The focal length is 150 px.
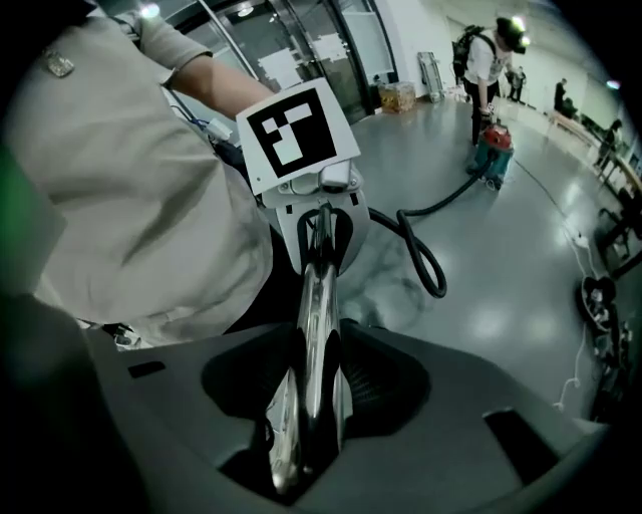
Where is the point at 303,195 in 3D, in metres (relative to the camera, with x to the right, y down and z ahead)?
(-0.014, -0.061, 0.159)

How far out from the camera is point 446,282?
2.293 ft

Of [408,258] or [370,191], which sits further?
[370,191]

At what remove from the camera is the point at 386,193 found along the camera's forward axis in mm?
1180

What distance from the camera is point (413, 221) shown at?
37.70 inches

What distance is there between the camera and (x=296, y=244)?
0.620ft

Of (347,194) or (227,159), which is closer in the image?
(347,194)

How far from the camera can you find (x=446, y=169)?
1.054m

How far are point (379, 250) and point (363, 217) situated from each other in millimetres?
872

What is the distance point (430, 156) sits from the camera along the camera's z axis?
3.961 feet

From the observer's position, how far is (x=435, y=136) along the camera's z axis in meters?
1.342

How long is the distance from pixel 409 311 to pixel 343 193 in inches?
32.94

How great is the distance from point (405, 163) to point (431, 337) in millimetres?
1536

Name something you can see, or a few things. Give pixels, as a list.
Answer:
- person (485, 60)
- black hose (426, 255)

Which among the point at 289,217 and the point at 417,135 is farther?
the point at 417,135

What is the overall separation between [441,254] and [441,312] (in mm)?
354

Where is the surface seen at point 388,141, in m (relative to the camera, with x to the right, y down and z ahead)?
(0.938, -1.424, 1.600)

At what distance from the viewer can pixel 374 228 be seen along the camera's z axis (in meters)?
1.055
